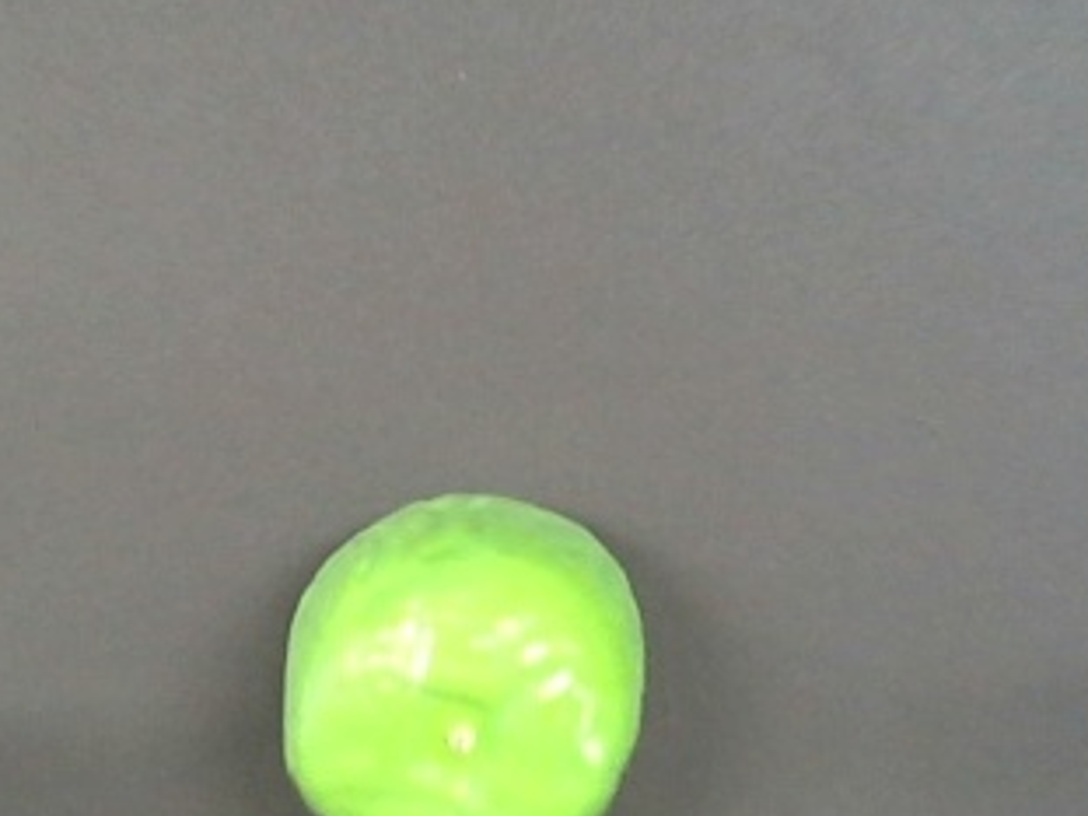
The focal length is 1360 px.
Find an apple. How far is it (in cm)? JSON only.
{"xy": [463, 688], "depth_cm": 24.2}
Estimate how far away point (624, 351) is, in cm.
29.7
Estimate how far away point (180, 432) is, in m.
0.30
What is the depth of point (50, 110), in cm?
29.0
